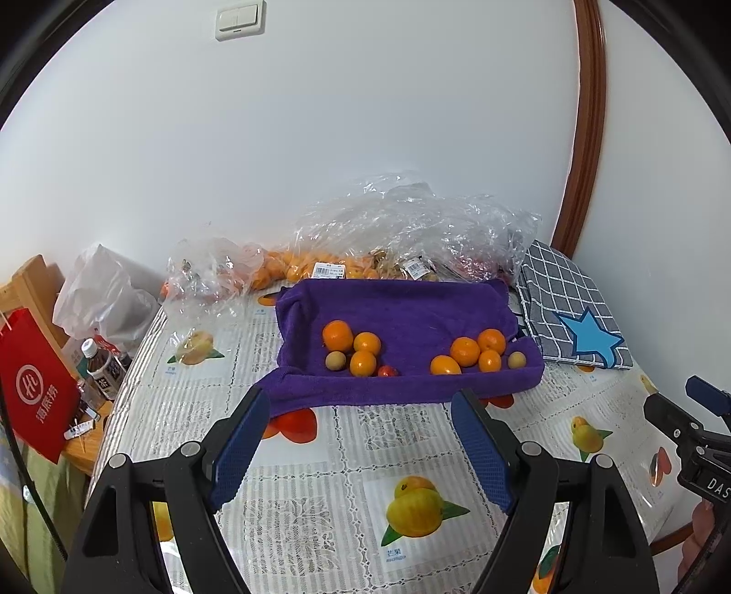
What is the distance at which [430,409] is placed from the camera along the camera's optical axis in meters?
0.303

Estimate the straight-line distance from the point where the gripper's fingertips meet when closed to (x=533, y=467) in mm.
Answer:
86

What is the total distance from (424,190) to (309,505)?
0.554m

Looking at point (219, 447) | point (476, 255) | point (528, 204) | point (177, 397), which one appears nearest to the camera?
point (219, 447)

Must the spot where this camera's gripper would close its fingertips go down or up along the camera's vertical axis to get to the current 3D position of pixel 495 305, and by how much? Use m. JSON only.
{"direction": "up", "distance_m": 0.054}

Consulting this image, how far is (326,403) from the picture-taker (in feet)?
0.983

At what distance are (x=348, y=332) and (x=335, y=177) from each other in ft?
1.060

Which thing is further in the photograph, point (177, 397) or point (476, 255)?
point (476, 255)

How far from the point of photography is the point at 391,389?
294 millimetres

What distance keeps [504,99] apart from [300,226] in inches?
20.69

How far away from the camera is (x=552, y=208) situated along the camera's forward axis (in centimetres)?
58.8

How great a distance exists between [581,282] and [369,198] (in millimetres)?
497

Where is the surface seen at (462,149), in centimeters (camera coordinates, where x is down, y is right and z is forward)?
(-34.9, 21.0, 48.4)

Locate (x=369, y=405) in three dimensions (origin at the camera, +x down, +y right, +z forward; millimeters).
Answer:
(99, 9, 304)

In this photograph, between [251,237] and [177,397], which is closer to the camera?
[177,397]

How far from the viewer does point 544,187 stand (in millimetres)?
550

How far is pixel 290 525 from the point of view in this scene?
0.620ft

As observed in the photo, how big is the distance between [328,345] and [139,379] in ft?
0.913

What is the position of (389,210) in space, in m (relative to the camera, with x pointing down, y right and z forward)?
(-0.206, 0.054, 0.516)

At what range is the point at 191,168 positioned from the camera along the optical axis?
1.375 feet

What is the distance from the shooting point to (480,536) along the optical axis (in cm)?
17.9

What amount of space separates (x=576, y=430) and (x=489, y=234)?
1.185 ft

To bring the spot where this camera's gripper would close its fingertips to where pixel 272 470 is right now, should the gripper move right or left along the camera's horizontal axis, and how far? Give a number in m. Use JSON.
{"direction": "left", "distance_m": 0.085}

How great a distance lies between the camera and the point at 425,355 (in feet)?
1.195

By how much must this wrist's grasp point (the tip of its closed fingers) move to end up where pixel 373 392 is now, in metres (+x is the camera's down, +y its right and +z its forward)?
(0.046, 0.013, 0.164)

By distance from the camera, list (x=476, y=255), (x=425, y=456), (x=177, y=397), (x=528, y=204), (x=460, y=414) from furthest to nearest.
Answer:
(x=528, y=204) → (x=476, y=255) → (x=177, y=397) → (x=425, y=456) → (x=460, y=414)

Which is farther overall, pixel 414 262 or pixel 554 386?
pixel 414 262
